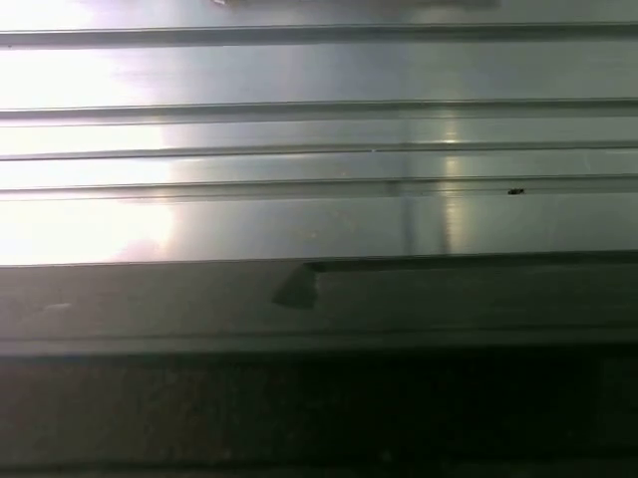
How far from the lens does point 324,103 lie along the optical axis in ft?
0.664

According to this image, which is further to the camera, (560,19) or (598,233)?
(598,233)

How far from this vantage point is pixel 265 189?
21.6 centimetres

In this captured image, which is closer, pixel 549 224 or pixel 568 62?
pixel 568 62

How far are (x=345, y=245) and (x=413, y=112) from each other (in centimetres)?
7.9

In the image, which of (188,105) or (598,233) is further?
(598,233)

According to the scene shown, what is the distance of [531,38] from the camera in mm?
202

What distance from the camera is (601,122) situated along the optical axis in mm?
207

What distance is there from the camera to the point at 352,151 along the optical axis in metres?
0.207

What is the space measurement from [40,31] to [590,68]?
0.928 feet

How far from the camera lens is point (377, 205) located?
0.217 meters

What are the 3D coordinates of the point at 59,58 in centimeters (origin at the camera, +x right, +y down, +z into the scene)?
(-13.2, -9.5, 20.0)

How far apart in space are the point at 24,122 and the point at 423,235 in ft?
0.721

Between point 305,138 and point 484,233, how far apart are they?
113mm

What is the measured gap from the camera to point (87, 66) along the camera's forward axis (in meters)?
0.201

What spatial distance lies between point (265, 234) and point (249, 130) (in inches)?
2.20

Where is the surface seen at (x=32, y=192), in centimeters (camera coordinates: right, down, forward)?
(-15.3, -2.7, 21.1)

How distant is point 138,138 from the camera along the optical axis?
0.204 meters

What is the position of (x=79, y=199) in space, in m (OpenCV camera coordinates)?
(-0.130, -0.024, 0.215)

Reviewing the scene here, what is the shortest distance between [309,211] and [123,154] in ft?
0.336

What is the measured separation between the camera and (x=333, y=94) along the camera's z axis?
0.662 feet
